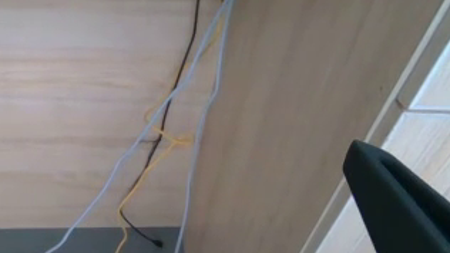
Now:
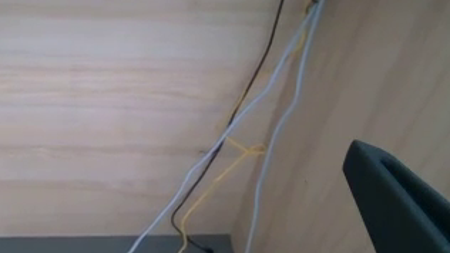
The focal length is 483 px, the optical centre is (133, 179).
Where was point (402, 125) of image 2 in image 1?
[291, 111]
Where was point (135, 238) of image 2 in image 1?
[85, 229]
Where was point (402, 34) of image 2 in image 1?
[290, 19]
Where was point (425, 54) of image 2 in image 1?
[305, 38]
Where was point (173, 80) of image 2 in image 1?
[101, 70]
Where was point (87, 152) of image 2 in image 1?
[26, 143]
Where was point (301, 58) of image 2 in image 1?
[224, 48]
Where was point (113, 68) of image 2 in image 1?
[40, 58]
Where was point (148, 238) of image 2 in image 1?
[97, 230]
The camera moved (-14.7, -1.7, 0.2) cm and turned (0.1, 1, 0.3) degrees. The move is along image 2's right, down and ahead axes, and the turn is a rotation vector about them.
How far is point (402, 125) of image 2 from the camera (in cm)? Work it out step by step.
Same point in image 1: (291, 111)
Lens distortion: small
Corrected for the turn = (291, 111) rotated by (-0.1, -1, -0.3) degrees = (281, 111)
Parallax in x = 281 - 402 = -121 px
Pixels from centre = 281 - 133 = 148 px
Depth = (focal length * move right - pixels from centre * move ahead) / parallax = (483 * (-14.7) - 148 * 0.2) / (-121) = (-7100.1 - 29.6) / (-121) = -7129.7 / (-121) = 58.9 cm
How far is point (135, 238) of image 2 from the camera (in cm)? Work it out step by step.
Same point in image 1: (85, 229)
Lens distortion: small
Corrected for the turn = (85, 229) rotated by (-0.1, -1, -0.3) degrees = (77, 230)
Parallax in x = 77 - 135 = -58 px
Pixels from centre = 77 - 133 = -56 px
Depth = (focal length * move right - pixels from centre * move ahead) / parallax = (483 * (-14.7) - (-56) * 0.2) / (-58) = (-7100.1 - (-11.2)) / (-58) = -7088.9 / (-58) = 122.2 cm
